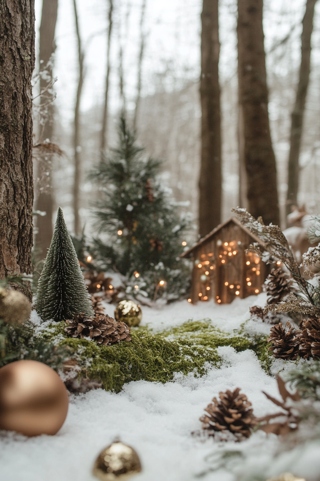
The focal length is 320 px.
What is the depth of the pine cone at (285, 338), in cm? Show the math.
Edge pixels: (287, 321), (287, 359)
Physical size ≈ 24.6 cm
Size in pixels = 359 - 321 = 38 px
Depth = focal length * physical size / size in pixels = 320 * 24.6 / 38 = 207.2 cm
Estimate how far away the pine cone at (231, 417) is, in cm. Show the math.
Edge pixels: (199, 418), (256, 418)
Physical size ≈ 26.3 cm
Size in pixels = 256 - 199 = 57 px
Depth = focal length * physical size / size in pixels = 320 * 26.3 / 57 = 147.6 cm
